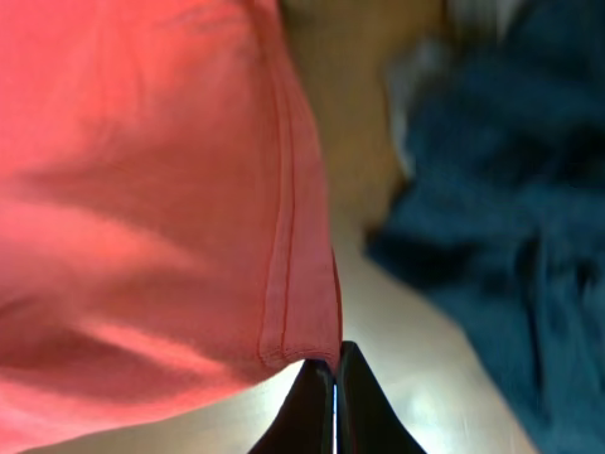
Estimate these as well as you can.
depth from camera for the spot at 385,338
35.2 cm.
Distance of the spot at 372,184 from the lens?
33.9 cm.
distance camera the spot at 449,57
29.1 cm.
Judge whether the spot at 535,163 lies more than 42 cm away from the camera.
No.
